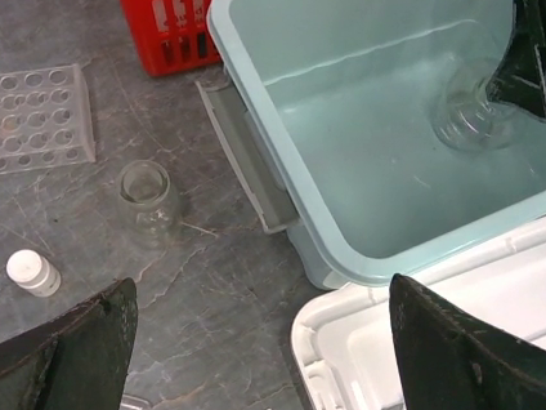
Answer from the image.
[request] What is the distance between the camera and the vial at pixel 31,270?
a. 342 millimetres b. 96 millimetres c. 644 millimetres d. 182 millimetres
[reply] a
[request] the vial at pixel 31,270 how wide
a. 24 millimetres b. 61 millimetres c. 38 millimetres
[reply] a
